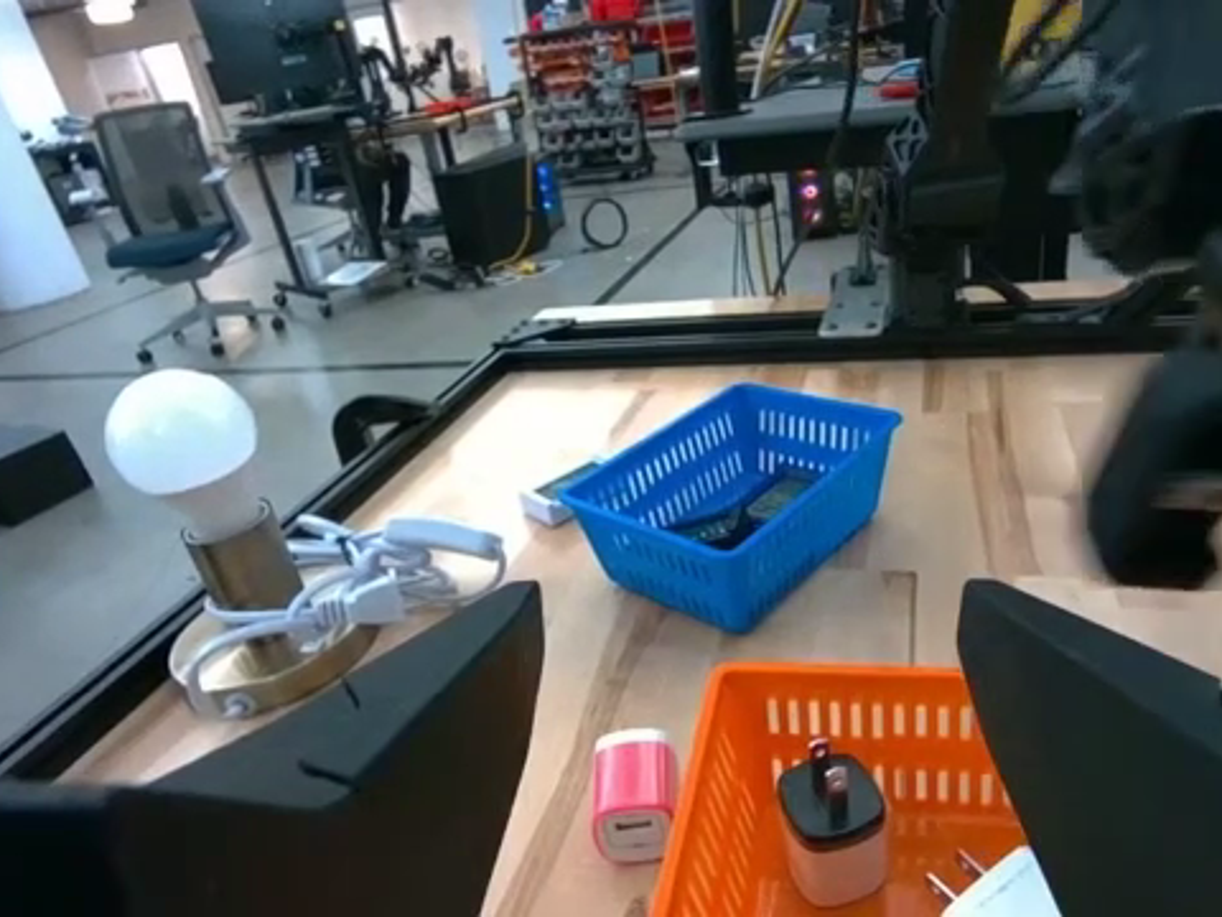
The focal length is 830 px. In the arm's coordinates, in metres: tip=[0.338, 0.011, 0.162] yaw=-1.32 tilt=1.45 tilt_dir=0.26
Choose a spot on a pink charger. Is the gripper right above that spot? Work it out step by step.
Pink charger: pixel (637, 773)
Where the gripper would land: below the image
Gap right in the image ≈ -0.046 m
Gap up in the image ≈ 0.114 m
Image right, in the arm's axes = (cos(yaw), sin(yaw)) = (cos(-1.32), sin(-1.32)) = (0.248, -0.969)
Image up, in the arm's axes = (-sin(yaw), cos(yaw)) = (0.969, 0.248)
Move = gap right × image right + gap up × image up = -0.046 × (0.248, -0.969) + 0.114 × (0.969, 0.248) = (0.099, 0.073) m
New position = tip + move = (0.338, 0.011) + (0.099, 0.073) = (0.437, 0.084) m
Distance to move = √(0.099² + 0.073²) = 0.123 m
Lined up (within 0.02 m)? 0.123 ≥ 0.02, so no
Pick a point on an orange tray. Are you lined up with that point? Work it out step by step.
Orange tray: pixel (892, 714)
Where the gripper would land: below the image
Gap right in the image ≈ 0.040 m
Gap up in the image ≈ 0.113 m
Image right, in the arm's axes = (cos(yaw), sin(yaw)) = (cos(-1.32), sin(-1.32)) = (0.248, -0.969)
Image up, in the arm's axes = (-sin(yaw), cos(yaw)) = (0.969, 0.248)
Move = gap right × image right + gap up × image up = 0.040 × (0.248, -0.969) + 0.113 × (0.969, 0.248) = (0.119, -0.011) m
New position = tip + move = (0.338, 0.011) + (0.119, -0.011) = (0.457, 0.000) m
Distance to move = √(0.119² + (-0.011)²) = 0.120 m
Lined up (within 0.02 m)? 0.120 ≥ 0.02, so no
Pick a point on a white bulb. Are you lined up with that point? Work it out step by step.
White bulb: pixel (179, 429)
Where the gripper would land: below the image
Gap right in the image ≈ -0.231 m
Gap up in the image ≈ 0.226 m
Image right, in the arm's axes = (cos(yaw), sin(yaw)) = (cos(-1.32), sin(-1.32)) = (0.248, -0.969)
Image up, in the arm's axes = (-sin(yaw), cos(yaw)) = (0.969, 0.248)
Move = gap right × image right + gap up × image up = -0.231 × (0.248, -0.969) + 0.226 × (0.969, 0.248) = (0.162, 0.280) m
New position = tip + move = (0.338, 0.011) + (0.162, 0.280) = (0.500, 0.291) m
Distance to move = √(0.162² + 0.280²) = 0.323 m
Lined up (within 0.02 m)? 0.323 ≥ 0.02, so no
